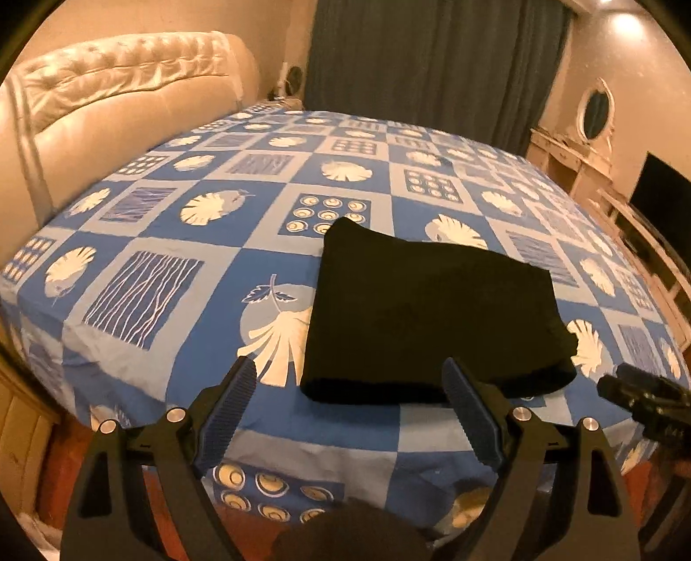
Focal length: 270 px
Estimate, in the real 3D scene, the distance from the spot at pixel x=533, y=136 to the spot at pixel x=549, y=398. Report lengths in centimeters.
322 centimeters.
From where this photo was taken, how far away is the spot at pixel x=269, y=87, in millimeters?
1525 millimeters.
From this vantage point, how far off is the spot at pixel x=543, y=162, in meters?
2.04 meters.
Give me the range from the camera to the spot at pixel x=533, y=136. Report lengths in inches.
85 inches.
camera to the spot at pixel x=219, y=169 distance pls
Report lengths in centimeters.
60 centimeters.
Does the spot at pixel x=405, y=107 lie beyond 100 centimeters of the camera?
Yep.
